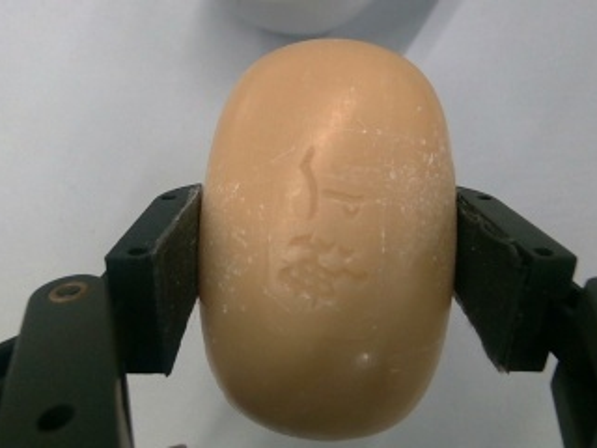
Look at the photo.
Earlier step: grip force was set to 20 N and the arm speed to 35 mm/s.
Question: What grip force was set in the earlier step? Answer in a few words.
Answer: 20 N

Question: Which one is closer up, the peach-coloured soap bar at x=329, y=232 or the spot at pixel x=84, y=370?
Answer: the spot at pixel x=84, y=370

Question: How far is the spot at pixel x=512, y=73 to the peach-coloured soap bar at x=329, y=232 (inches)?
Answer: about 5.1 in

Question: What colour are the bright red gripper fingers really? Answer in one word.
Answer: Black

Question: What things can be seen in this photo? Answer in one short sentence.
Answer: A soap bar between two dark gripper fingers, a pale surface, and part of a white object at the top edge.

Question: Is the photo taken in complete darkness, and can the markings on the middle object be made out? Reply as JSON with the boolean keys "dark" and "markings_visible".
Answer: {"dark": false, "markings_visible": true}

